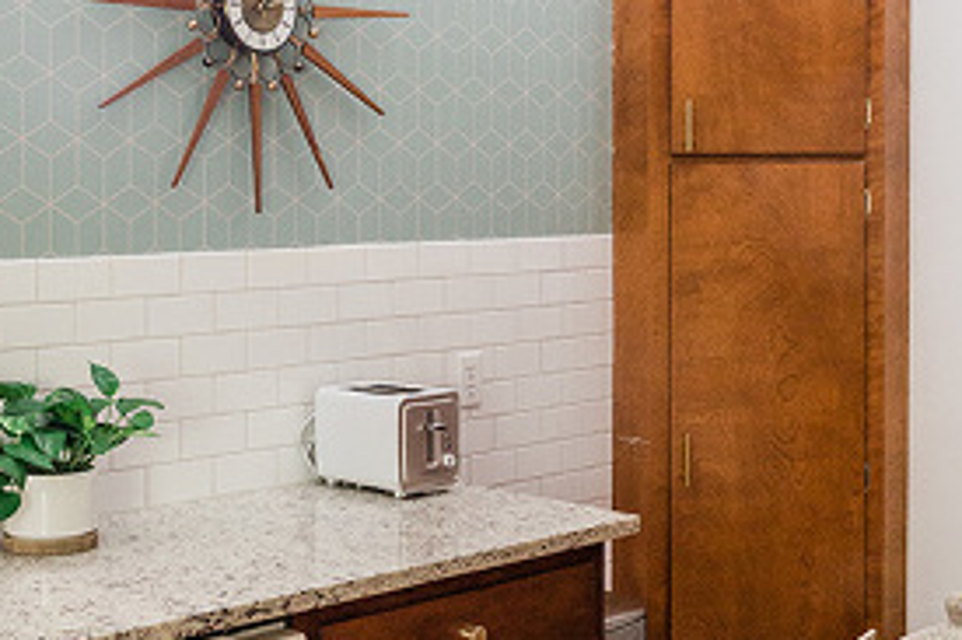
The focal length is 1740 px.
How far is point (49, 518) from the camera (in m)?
2.709
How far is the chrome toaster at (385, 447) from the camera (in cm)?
319.9
